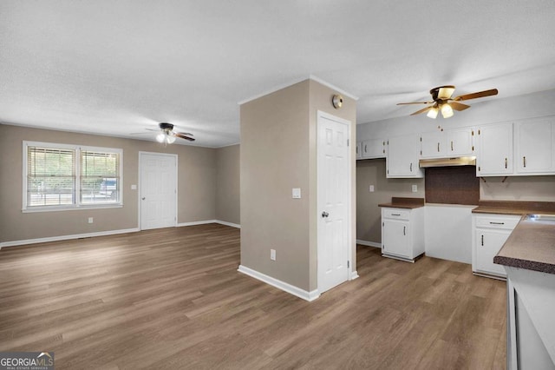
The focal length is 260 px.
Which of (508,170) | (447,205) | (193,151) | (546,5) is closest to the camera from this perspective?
(546,5)

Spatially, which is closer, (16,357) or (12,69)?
(16,357)

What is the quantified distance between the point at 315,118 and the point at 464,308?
2.55 m

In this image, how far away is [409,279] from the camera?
3455mm

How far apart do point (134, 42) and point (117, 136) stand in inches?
204

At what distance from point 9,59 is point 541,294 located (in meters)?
4.34

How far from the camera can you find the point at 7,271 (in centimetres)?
379

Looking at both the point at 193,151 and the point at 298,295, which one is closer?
the point at 298,295

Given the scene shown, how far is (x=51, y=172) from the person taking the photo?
5746 mm

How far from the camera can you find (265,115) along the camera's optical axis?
3.42m

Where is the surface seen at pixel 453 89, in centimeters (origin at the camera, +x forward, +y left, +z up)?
(309, -211, 115)

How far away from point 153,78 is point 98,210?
15.7 ft

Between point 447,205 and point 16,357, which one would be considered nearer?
point 16,357

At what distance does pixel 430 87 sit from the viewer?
10.6ft

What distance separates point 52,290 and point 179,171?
4.94 metres

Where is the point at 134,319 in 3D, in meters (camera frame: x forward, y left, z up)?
(2.50, 1.38, -1.30)

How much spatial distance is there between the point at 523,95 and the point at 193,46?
13.9 ft

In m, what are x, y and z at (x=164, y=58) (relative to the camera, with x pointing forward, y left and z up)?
(2.55, 1.12, 1.25)

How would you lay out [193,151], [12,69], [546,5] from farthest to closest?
[193,151] → [12,69] → [546,5]

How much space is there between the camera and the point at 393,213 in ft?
14.3

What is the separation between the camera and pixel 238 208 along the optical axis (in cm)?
760

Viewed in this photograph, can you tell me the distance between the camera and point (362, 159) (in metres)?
5.26

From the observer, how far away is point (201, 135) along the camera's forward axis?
6484 millimetres
